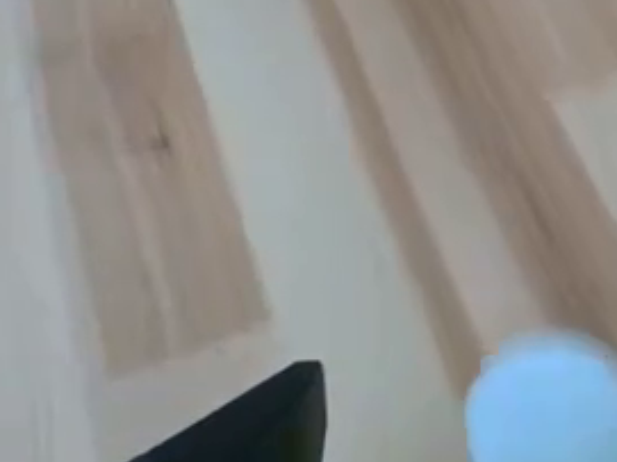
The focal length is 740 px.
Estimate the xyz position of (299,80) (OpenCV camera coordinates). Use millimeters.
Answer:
(-2, -42, 215)

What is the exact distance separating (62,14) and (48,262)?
0.08 metres

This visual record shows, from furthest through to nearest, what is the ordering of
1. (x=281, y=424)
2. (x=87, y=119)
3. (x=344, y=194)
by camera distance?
(x=87, y=119), (x=344, y=194), (x=281, y=424)

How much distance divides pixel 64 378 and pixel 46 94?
8.5 cm

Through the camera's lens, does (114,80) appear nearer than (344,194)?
No

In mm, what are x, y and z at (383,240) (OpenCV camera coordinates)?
(20, 2, 188)

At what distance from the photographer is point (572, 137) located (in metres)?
0.20

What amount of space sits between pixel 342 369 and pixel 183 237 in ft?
0.18

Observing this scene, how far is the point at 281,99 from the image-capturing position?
212 millimetres

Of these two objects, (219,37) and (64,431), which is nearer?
(64,431)

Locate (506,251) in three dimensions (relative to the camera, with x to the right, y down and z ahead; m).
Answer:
(0.050, 0.005, 0.182)

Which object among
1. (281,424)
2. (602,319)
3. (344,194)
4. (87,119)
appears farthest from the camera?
(87,119)

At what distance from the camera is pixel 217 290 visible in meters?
0.19

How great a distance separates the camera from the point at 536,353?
107mm

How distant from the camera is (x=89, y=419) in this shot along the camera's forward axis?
6.86 inches

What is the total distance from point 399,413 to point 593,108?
10.3 cm

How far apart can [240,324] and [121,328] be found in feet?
0.09

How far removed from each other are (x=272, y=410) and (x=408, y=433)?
8.4 centimetres

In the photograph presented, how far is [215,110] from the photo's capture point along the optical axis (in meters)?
0.21

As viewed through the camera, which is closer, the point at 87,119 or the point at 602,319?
the point at 602,319

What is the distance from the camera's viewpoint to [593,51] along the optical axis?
0.21 m

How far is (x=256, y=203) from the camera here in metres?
0.20

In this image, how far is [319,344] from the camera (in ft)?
0.58
